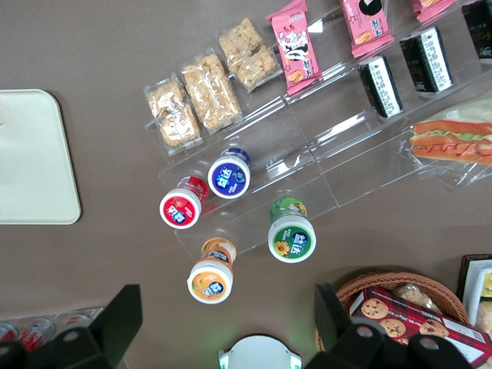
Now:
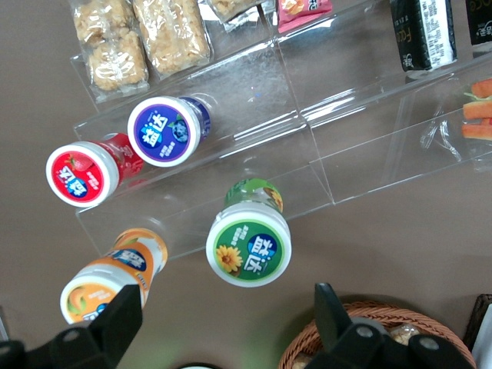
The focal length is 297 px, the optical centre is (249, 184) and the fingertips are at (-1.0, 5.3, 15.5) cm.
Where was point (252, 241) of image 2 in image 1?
[293, 237]
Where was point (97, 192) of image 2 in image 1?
[191, 218]
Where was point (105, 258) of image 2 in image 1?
[207, 257]
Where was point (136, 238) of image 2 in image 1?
[217, 243]
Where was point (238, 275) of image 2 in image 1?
[288, 256]
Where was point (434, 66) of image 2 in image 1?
[389, 115]
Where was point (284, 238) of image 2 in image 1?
[311, 233]
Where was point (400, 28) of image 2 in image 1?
[367, 91]
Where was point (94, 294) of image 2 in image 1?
[207, 277]
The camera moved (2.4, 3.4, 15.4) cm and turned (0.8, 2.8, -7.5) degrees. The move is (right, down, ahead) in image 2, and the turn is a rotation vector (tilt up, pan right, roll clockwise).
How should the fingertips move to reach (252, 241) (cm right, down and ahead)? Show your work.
In image 1: (293, 237)
Lens distortion: small
With the camera's turn undone = (293, 237) rotated by (-0.8, -2.8, 7.5) degrees = (271, 245)
Parallax in x = 271 - 252 = 19 px
Pixels from centre = 271 - 249 = 22 px
Depth = (focal length * move right - pixels from centre * move ahead) / parallax = (297 * 2.4 - 22 * 15.4) / 19 = (712.8 - 338.8) / 19 = 374 / 19 = 19.7 cm
Right of the camera = (x - centre x) * depth / focal length = (252 - 249) * 19.7 / 297 = 0.2 cm
Down from the camera = (y - centre y) * depth / focal length = (241 - 184) * 19.7 / 297 = 3.8 cm
From the fingertips = (right, down, depth) - fingertips = (0.2, 3.8, 19.7) - (-1.0, 5.3, 15.5) = (1.2, -1.5, 4.2) cm
Would the fingertips close on that exact spot? no
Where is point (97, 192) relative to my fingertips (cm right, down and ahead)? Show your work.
In image 1: (191, 218)
Lens distortion: small
With the camera's turn undone = (191, 218) rotated by (-0.8, -2.8, 7.5) degrees = (171, 214)
Parallax in x = 171 - 97 = 74 px
Pixels from centre = 171 - 249 = -78 px
Depth = (focal length * move right - pixels from centre * move ahead) / parallax = (297 * 2.4 - (-78) * 15.4) / 74 = (712.8 - (-1201.2)) / 74 = 1914 / 74 = 25.9 cm
Right of the camera = (x - centre x) * depth / focal length = (97 - 249) * 25.9 / 297 = -13.3 cm
Down from the camera = (y - centre y) * depth / focal length = (192 - 184) * 25.9 / 297 = 0.7 cm
From the fingertips = (right, down, depth) - fingertips = (-13.3, 0.7, 25.9) - (-1.0, 5.3, 15.5) = (-12.3, -4.6, 10.4) cm
Would the fingertips close on that exact spot? no
